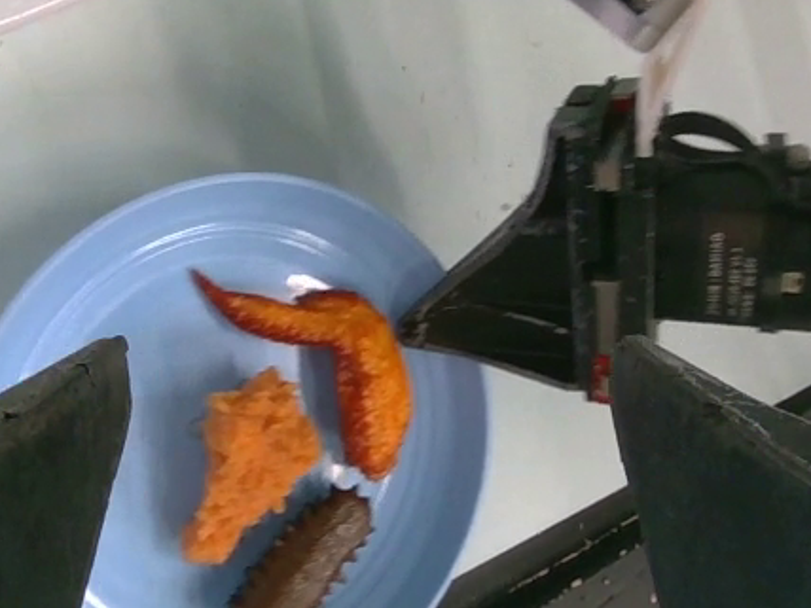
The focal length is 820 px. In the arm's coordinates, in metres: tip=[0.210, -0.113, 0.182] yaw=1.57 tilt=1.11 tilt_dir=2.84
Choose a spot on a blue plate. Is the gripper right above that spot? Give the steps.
Blue plate: at (273, 233)
Spot straight below the gripper: (120, 366)
Offset right in the picture ≈ 0.048 m
Offset up in the picture ≈ 0.049 m
Picture right, in the arm's axes = (cos(yaw), sin(yaw)) = (cos(1.57), sin(1.57)) = (0.001, 1.000)
Picture up, in the arm's axes = (-sin(yaw), cos(yaw)) = (-1.000, 0.001)
Move = offset right × picture right + offset up × picture up = 0.048 × (0.001, 1.000) + 0.049 × (-1.000, 0.001) = (-0.049, 0.048) m
Goal = tip + move = (0.210, -0.113) + (-0.049, 0.048) = (0.161, -0.065) m
Length of the move = √((-0.049)² + 0.048²) = 0.069 m
Lined up (within 0.02 m)? 0.069 ≥ 0.02, so no
